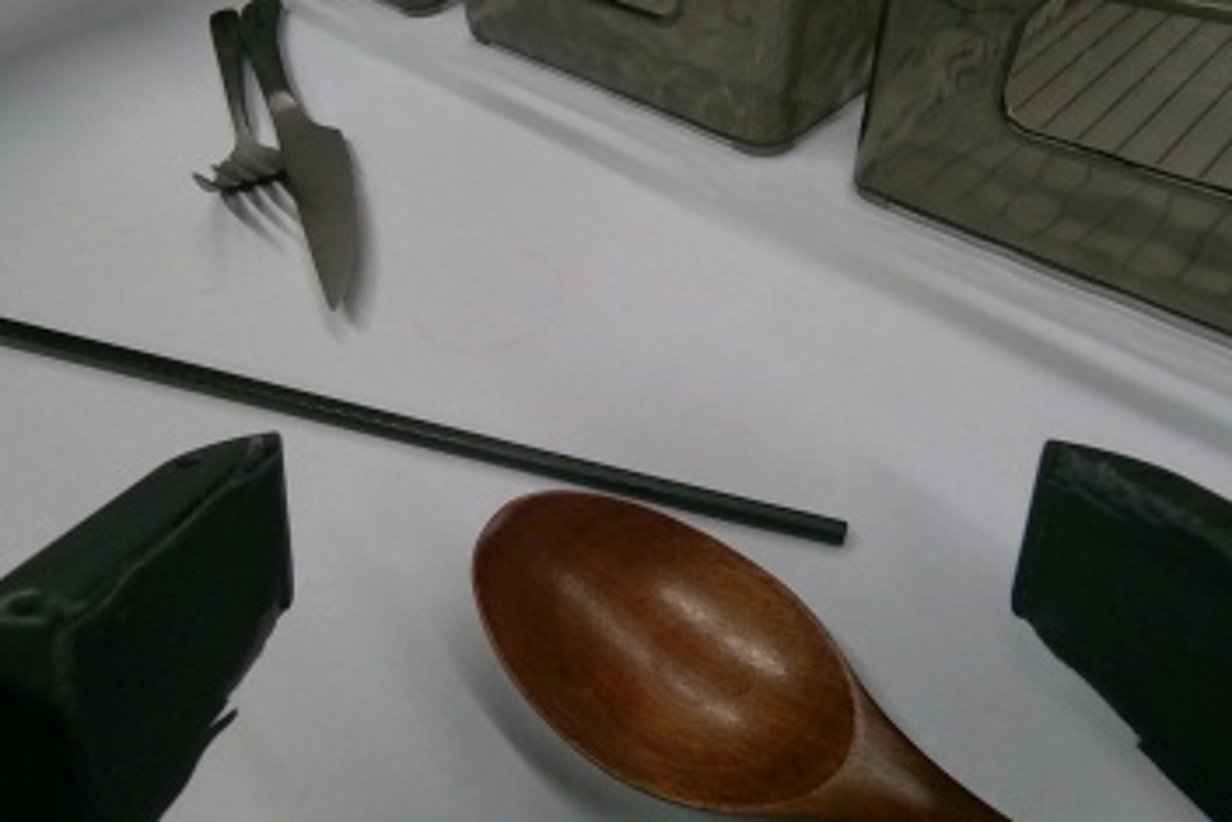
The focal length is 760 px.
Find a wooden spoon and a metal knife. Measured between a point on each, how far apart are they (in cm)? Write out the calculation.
Wooden spoon: at (680, 666), depth ~ 11.4 cm
Metal knife: at (313, 145), depth ~ 24.7 cm
Offset across the image ~ 15.9 cm
Depth offset = 24.7 - 11.4 = 13.3 cm
Distance = sqrt(offset across the image**2 + depth offset**2) = sqrt(15.9**2 + 13.3**2) = 20.7 cm
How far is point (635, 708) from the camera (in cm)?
11.1
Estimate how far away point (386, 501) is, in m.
0.16
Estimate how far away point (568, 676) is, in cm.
11.4
